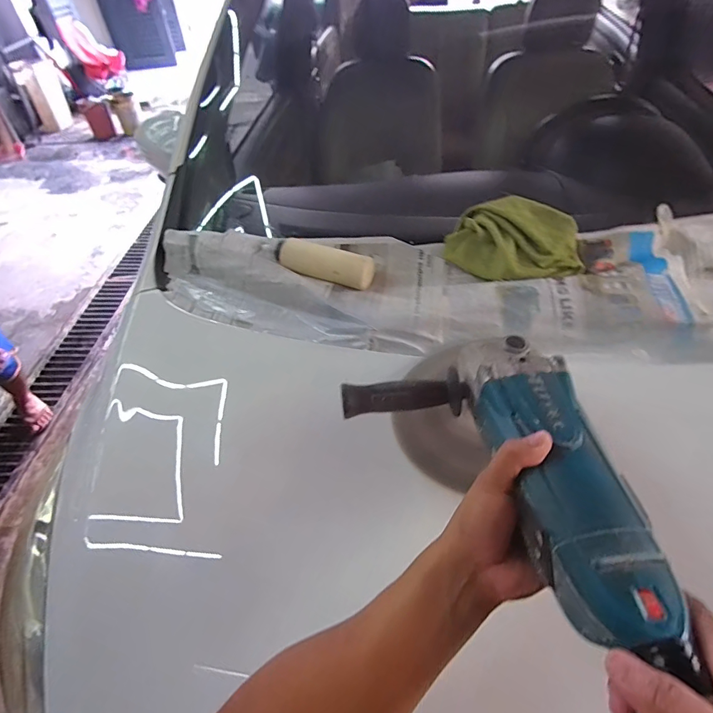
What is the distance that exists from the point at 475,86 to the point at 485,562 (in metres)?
2.674

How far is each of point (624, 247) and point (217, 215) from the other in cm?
130.6

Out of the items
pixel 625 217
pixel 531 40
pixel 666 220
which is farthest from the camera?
pixel 531 40

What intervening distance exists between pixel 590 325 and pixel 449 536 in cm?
39.5

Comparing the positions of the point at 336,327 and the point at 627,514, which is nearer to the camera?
the point at 627,514

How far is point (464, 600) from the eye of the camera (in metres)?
0.317

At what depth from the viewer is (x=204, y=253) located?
75.8 centimetres

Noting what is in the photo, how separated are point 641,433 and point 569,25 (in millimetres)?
1855

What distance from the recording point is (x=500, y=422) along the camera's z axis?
0.363 m

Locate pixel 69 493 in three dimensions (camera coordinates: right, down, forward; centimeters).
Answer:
(-42.0, 20.0, 60.0)

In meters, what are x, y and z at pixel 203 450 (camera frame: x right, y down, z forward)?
(-0.249, 0.153, 0.668)

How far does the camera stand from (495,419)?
0.368 metres

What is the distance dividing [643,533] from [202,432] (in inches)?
23.72

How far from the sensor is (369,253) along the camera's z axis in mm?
693

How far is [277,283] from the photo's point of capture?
26.43 inches

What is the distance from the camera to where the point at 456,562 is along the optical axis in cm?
32.4

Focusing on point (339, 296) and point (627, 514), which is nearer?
point (627, 514)

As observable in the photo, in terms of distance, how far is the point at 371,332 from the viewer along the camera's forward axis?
0.596 m

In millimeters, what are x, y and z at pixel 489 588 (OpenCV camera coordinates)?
(102, 179, 316)

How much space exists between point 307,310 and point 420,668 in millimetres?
481

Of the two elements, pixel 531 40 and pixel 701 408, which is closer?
pixel 701 408

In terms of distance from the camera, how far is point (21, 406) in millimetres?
1966

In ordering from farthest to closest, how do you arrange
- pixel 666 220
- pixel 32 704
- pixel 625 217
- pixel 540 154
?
pixel 540 154 > pixel 625 217 > pixel 666 220 > pixel 32 704
